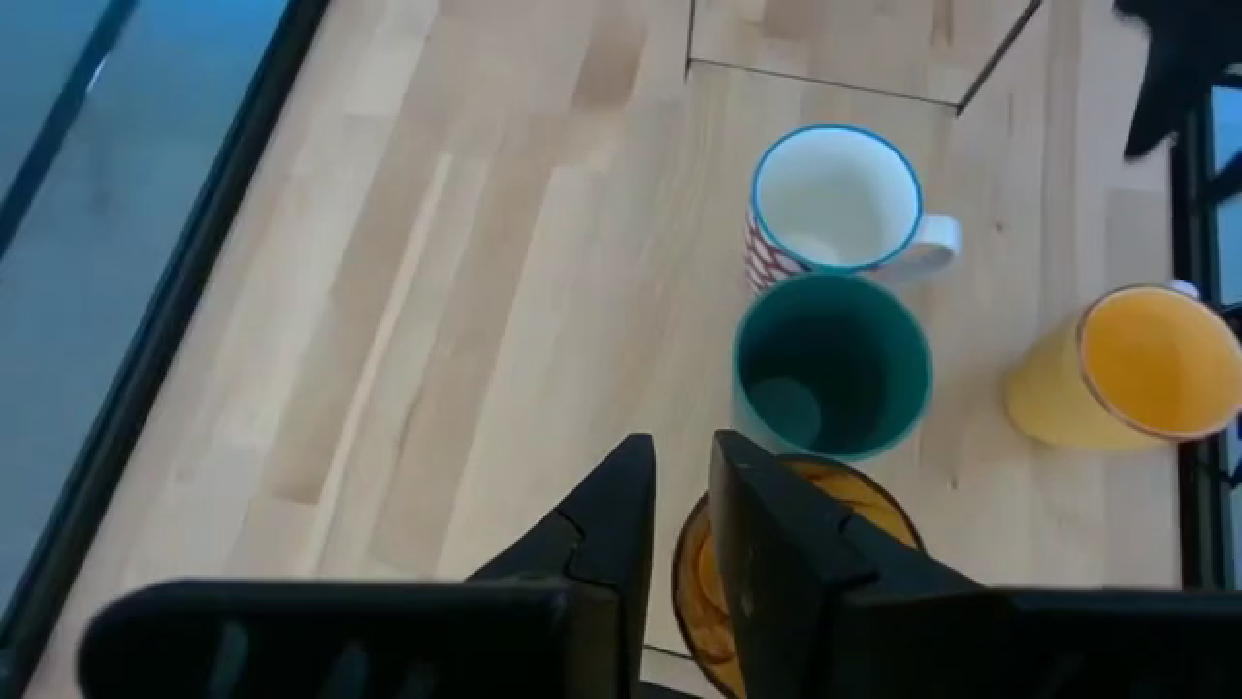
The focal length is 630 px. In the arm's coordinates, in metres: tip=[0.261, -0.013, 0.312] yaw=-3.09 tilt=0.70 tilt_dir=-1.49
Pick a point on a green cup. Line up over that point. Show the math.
Green cup: pixel (829, 346)
Spot straight below the gripper: (658, 552)
Error right in the image ≈ 0.096 m
Error up in the image ≈ 0.104 m
Image right, in the arm's axes = (cos(yaw), sin(yaw)) = (cos(-3.09), sin(-3.09)) = (-0.999, -0.052)
Image up, in the arm's axes = (-sin(yaw), cos(yaw)) = (0.052, -0.999)
Move = error right · image right + error up · image up = 0.096 · (-0.999, -0.052) + 0.104 · (0.052, -0.999) = (-0.090, -0.109) m
New position = tip + move = (0.261, -0.013) + (-0.090, -0.109) = (0.171, -0.122) m
Distance to move = √((-0.090)² + (-0.109)²) = 0.141 m
Lined up already (within 0.02 m)? 0.141 ≥ 0.02, so no
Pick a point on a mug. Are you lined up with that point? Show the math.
Mug: pixel (1128, 381)
Spot straight below the gripper: (658, 552)
Error right in the image ≈ 0.285 m
Error up in the image ≈ 0.093 m
Image right, in the arm's axes = (cos(yaw), sin(yaw)) = (cos(-3.09), sin(-3.09)) = (-0.999, -0.052)
Image up, in the arm's axes = (-sin(yaw), cos(yaw)) = (0.052, -0.999)
Move = error right · image right + error up · image up = 0.285 · (-0.999, -0.052) + 0.093 · (0.052, -0.999) = (-0.280, -0.108) m
New position = tip + move = (0.261, -0.013) + (-0.280, -0.108) = (-0.019, -0.121) m
Distance to move = √((-0.280)² + (-0.108)²) = 0.300 m
Lined up (within 0.02 m)? 0.300 ≥ 0.02, so no
